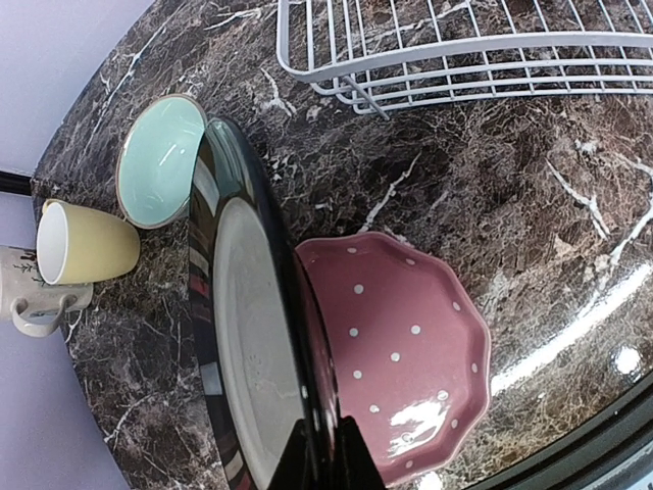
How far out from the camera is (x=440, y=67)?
24.4cm

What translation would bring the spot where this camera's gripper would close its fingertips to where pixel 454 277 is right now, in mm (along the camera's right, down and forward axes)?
(85, -34, 120)

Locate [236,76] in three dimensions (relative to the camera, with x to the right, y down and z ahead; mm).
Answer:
(-83, -173, 321)

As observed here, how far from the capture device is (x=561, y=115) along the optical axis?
0.205 m

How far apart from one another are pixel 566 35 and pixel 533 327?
18.4 centimetres

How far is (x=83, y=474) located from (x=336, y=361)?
0.437 meters

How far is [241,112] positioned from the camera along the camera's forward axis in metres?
0.314

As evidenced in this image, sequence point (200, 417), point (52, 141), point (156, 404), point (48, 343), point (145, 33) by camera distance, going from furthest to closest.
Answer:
point (52, 141), point (48, 343), point (145, 33), point (156, 404), point (200, 417)

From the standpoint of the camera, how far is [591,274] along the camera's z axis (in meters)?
0.193

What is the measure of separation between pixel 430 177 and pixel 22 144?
2.315ft

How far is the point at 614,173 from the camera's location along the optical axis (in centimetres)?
18.8

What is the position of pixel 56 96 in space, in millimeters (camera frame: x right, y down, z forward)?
(-463, -266, 461)

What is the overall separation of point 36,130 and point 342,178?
611mm

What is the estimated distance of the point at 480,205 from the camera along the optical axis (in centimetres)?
22.9

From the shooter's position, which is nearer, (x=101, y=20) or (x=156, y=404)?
(x=156, y=404)

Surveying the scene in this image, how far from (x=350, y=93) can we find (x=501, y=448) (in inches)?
12.07

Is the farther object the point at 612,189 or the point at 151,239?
the point at 151,239

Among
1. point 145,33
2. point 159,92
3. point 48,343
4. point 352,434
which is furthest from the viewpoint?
point 48,343

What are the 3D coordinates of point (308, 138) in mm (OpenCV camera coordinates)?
(-8, -91, 285)

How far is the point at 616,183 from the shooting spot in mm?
187

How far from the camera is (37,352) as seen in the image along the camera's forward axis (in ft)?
1.343

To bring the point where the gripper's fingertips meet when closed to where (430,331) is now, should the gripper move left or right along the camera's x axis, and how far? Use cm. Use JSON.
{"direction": "right", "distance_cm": 7.4}

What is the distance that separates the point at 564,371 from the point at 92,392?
548 millimetres

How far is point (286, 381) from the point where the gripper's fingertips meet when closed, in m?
0.058

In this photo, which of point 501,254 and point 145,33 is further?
point 145,33

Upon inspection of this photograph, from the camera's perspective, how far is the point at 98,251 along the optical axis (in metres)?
0.297

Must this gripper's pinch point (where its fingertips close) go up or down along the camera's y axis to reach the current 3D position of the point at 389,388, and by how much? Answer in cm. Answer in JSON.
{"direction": "down", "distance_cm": 4.8}
